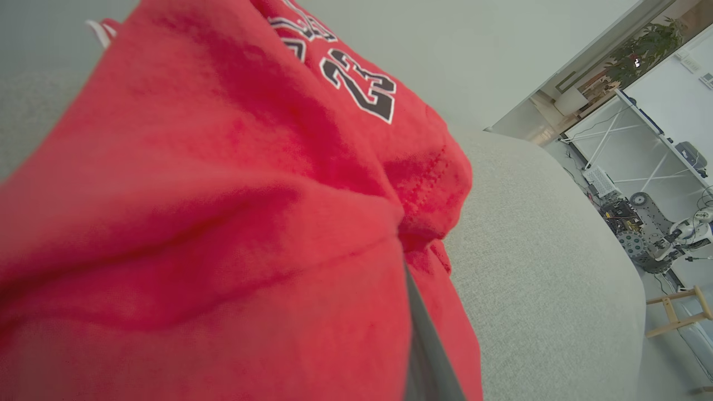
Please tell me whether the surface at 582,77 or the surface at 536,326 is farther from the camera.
the surface at 582,77
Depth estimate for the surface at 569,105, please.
3.22 meters
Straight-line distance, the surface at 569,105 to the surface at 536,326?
4.02 meters
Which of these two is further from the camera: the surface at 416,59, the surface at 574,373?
the surface at 416,59
